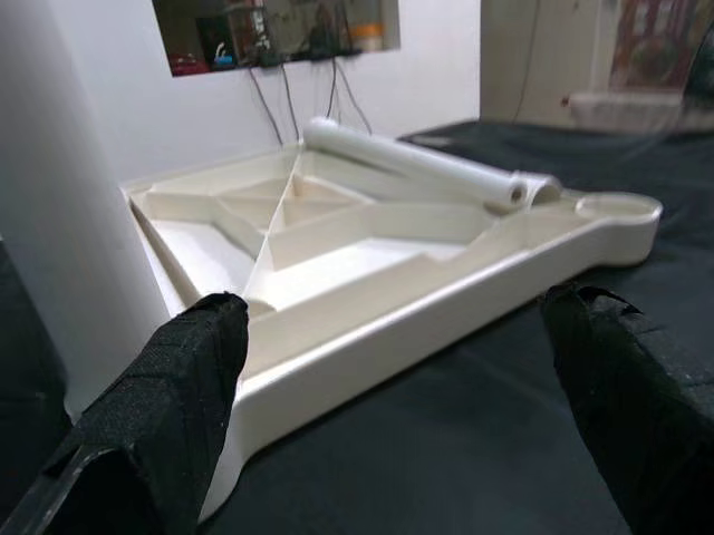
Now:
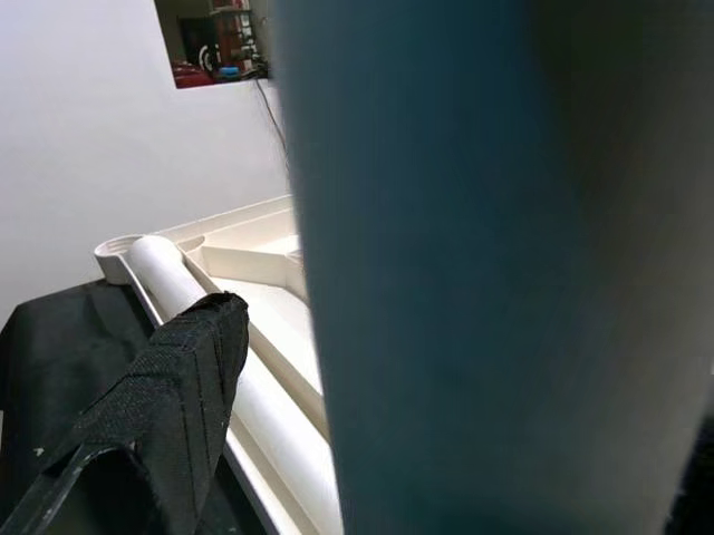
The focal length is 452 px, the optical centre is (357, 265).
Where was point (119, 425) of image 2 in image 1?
on the gripper
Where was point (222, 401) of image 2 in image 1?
on the gripper
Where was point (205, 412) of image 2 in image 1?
on the gripper
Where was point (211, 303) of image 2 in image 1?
on the gripper
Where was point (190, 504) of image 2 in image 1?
on the gripper
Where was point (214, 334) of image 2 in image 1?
on the gripper
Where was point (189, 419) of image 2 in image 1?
on the gripper
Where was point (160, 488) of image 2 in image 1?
on the gripper
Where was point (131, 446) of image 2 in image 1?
on the gripper
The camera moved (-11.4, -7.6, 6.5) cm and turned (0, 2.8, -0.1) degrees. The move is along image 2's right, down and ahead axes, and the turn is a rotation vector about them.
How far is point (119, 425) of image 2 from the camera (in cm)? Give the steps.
Same point in image 1: it moves with the camera, so can't triangulate
Depth by eye ≈ 6.0 cm
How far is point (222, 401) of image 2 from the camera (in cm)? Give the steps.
Same point in image 1: it moves with the camera, so can't triangulate
Depth by eye ≈ 8.5 cm
